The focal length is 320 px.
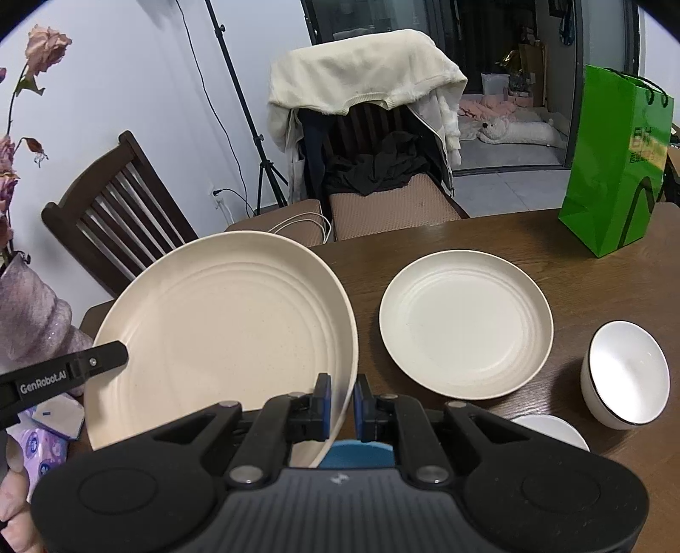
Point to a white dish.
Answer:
[553, 428]

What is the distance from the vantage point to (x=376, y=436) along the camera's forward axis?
0.312 ft

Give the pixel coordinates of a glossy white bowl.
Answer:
(625, 372)

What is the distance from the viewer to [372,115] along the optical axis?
93.8 cm

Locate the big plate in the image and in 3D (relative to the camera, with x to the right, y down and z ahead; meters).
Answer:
(221, 345), at (-0.073, 0.023, 0.183)

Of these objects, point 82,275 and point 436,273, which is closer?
point 436,273

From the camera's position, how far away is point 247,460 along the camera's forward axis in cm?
6.1

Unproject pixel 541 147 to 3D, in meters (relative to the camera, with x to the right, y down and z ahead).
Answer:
(1.640, -1.312, 1.971)

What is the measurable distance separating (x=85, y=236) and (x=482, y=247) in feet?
2.522

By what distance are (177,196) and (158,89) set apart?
459mm

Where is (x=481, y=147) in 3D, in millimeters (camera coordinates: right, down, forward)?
(1090, -1241, 2060)

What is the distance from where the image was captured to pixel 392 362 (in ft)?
1.103

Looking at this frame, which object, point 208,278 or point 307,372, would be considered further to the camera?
point 208,278

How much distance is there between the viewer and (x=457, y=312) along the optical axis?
0.349 metres

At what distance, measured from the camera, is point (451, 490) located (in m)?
0.052

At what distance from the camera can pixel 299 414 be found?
0.321ft

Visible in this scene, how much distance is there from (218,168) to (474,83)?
9.733ft

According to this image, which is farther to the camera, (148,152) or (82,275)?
(148,152)

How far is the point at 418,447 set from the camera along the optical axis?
6.7 centimetres

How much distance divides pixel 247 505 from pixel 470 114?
317.7 centimetres
